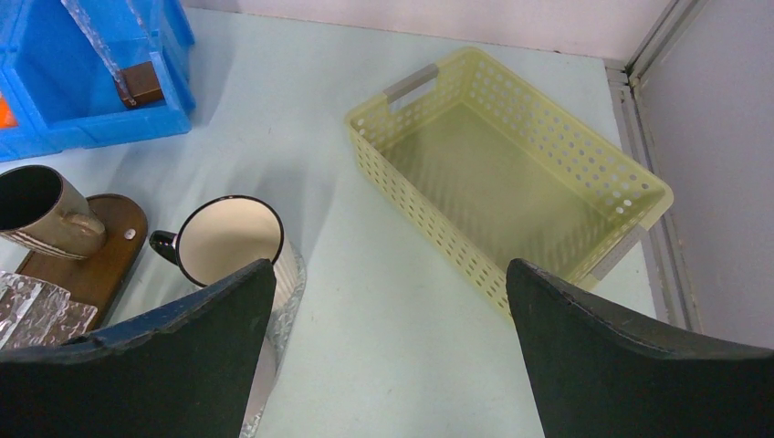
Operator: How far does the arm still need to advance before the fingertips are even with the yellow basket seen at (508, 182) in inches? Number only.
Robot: 10.4
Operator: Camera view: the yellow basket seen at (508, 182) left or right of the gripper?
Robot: right
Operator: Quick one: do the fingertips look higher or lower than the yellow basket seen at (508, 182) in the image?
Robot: lower
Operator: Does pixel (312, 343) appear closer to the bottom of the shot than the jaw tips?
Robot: yes
